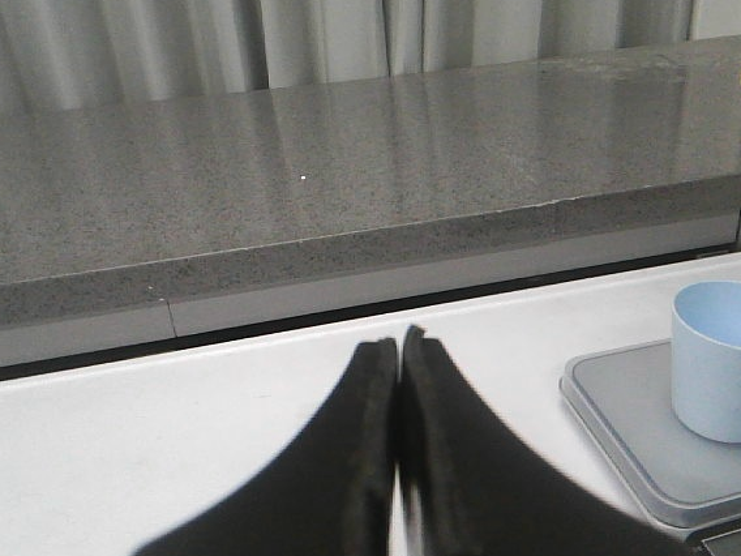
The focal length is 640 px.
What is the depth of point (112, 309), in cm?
57.4
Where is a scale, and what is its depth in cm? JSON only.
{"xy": [737, 500], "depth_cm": 37.9}
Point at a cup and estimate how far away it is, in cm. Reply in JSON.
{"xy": [740, 334], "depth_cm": 42.0}
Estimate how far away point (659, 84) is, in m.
0.97
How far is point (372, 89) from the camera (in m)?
1.07
